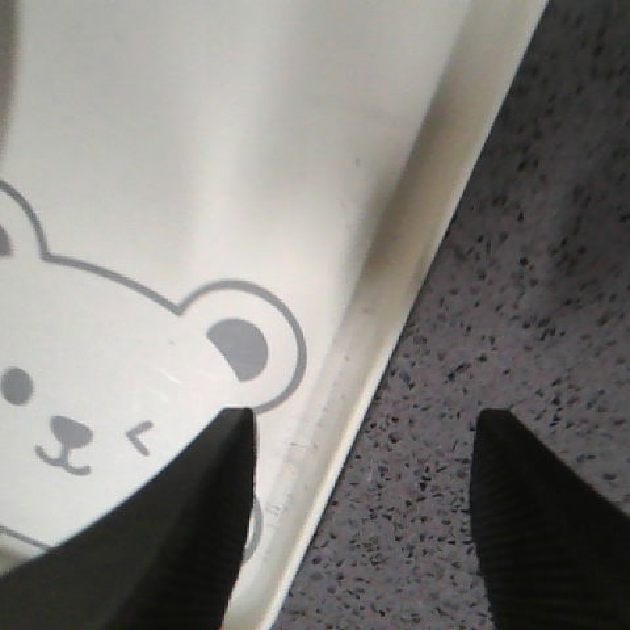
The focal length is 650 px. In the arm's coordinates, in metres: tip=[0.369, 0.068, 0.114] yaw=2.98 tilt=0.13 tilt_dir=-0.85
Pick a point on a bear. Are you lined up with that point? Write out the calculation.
Bear: at (85, 377)
Where the gripper would land: (377, 377)
Error right in the image ≈ -0.074 m
Error up in the image ≈ -0.006 m
Image right, in the arm's axes = (cos(yaw), sin(yaw)) = (cos(2.98), sin(2.98)) = (-0.987, 0.161)
Image up, in the arm's axes = (-sin(yaw), cos(yaw)) = (-0.161, -0.987)
Move = error right × image right + error up × image up = -0.074 × (-0.987, 0.161) + (-0.006) × (-0.161, -0.987) = (0.074, -0.006) m
Goal = tip + move = (0.369, 0.068) + (0.074, -0.006) = (0.443, 0.062) m
Distance to move = √(0.074² + (-0.006)²) = 0.074 m
Lined up (within 0.02 m)? 0.074 ≥ 0.02, so no
